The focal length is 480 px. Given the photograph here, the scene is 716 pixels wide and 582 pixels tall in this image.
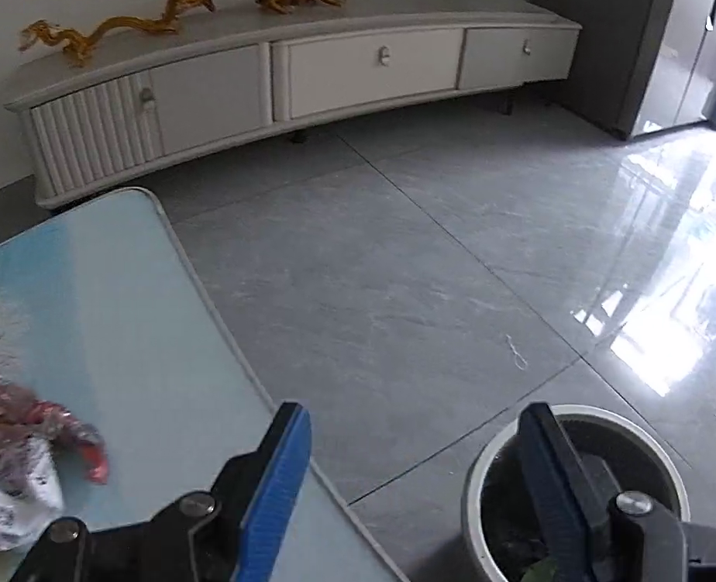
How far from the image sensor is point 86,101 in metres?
0.861

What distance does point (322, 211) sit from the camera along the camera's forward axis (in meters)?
1.148

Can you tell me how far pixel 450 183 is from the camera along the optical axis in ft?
4.146

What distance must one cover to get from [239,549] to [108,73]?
1.071 metres

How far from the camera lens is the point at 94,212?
1.247 ft

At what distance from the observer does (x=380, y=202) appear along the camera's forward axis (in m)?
1.186

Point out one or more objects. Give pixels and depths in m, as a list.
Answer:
- worktop [150, 324]: 0.298 m
- bin [507, 511]: 0.557 m

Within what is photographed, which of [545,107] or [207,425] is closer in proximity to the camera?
[207,425]

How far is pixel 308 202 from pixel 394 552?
2.751 feet

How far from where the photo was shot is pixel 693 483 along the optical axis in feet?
2.118

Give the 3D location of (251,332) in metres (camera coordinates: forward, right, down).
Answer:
(0.882, -0.202, 0.077)

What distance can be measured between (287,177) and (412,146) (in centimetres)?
40.5

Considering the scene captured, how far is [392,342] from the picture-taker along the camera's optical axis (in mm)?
876

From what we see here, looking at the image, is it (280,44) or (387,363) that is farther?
(280,44)

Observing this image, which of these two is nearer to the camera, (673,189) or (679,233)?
(679,233)

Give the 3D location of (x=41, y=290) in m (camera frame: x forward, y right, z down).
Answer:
(0.316, -0.252, 0.000)

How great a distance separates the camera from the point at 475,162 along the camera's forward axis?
135.1 centimetres

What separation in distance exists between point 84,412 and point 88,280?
0.384 ft
